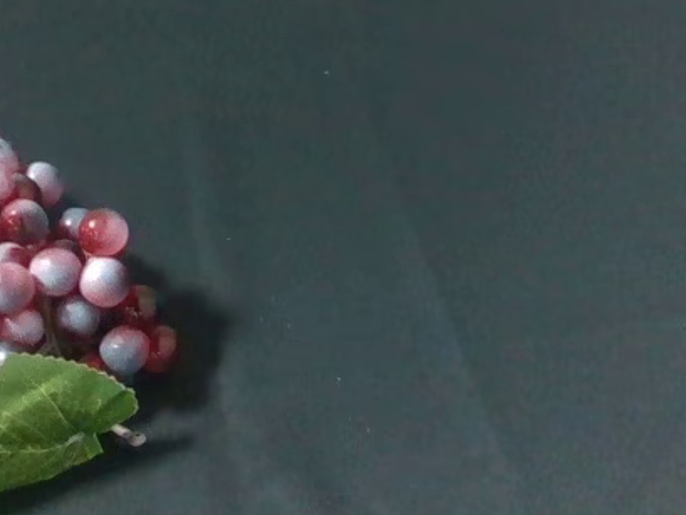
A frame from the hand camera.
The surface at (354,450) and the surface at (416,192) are 0.133 m apart.
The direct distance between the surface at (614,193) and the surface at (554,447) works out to 0.132 m.
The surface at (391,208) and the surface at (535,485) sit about 0.142 m from each other.
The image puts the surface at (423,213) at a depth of 0.466 m.
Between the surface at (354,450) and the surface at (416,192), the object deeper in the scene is the surface at (416,192).
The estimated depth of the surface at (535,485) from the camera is 0.387 m.
